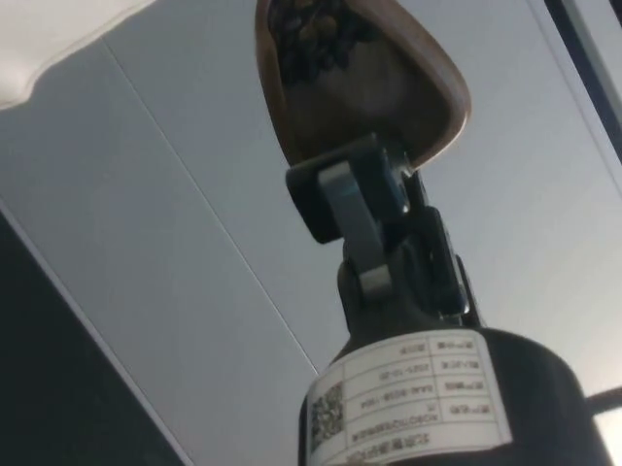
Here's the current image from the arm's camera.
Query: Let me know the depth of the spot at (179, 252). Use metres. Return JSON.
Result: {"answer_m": 1.41}
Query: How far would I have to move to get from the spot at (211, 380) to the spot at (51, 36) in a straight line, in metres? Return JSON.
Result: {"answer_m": 1.07}
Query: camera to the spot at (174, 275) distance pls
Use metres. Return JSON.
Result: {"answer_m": 1.42}
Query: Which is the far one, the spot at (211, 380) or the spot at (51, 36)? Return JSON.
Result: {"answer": "spot at (211, 380)"}
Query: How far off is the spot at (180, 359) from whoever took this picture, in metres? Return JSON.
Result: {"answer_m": 1.49}
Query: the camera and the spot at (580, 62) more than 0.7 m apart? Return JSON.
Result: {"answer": true}
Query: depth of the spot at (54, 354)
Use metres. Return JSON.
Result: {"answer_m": 1.39}
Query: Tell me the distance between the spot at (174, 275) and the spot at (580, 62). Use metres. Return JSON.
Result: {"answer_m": 1.04}
